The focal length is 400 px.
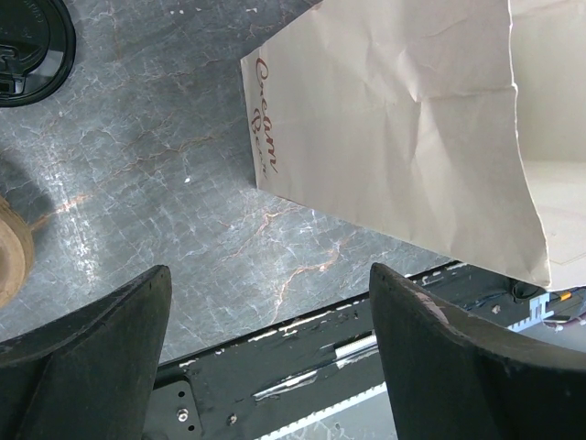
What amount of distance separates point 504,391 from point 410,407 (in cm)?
4.7

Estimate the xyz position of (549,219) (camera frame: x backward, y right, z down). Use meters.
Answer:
(-0.178, 0.112, 0.000)

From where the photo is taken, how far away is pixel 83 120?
295mm

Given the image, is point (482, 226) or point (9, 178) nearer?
point (482, 226)

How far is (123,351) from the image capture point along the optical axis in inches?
3.82

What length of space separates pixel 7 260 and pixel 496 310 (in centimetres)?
52.6

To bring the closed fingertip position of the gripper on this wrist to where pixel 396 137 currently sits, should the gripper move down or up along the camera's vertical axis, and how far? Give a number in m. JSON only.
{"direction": "up", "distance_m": 0.052}

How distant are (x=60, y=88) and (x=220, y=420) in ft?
1.090

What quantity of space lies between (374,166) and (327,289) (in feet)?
0.831

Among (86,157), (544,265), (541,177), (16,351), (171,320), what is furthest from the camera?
(171,320)

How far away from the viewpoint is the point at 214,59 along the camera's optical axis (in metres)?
0.323

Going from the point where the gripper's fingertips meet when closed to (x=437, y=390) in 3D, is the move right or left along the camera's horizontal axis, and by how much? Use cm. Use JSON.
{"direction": "right", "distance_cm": 4.1}

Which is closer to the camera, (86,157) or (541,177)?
(541,177)

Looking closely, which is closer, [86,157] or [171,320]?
[86,157]

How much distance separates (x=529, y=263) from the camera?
11.6 cm

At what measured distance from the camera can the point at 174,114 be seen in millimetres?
320

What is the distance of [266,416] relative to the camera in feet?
1.353

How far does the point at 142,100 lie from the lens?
1.011 feet

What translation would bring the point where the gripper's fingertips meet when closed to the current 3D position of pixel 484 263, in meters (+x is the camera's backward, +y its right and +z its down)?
(0.018, 0.072, -0.005)

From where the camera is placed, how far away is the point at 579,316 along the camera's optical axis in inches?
23.22

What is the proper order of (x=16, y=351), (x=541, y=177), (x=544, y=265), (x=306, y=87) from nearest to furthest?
(x=16, y=351), (x=544, y=265), (x=306, y=87), (x=541, y=177)

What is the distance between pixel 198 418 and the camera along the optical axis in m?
0.379

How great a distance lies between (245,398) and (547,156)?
34.9 centimetres

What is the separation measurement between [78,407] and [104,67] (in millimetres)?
285

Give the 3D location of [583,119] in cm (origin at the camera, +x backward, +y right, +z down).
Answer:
(-29.3, 20.9, -7.2)

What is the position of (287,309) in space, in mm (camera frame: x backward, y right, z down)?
(-401, -6, 90)

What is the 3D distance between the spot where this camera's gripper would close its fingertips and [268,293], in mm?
246
